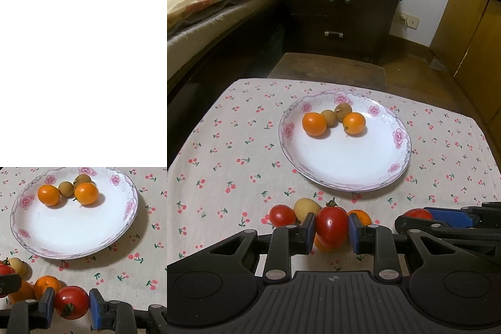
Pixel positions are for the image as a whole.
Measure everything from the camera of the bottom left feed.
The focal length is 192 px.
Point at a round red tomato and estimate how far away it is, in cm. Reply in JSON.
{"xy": [71, 302], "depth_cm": 13.2}
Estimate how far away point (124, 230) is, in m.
0.214
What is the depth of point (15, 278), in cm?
17.6
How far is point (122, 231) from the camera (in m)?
0.215
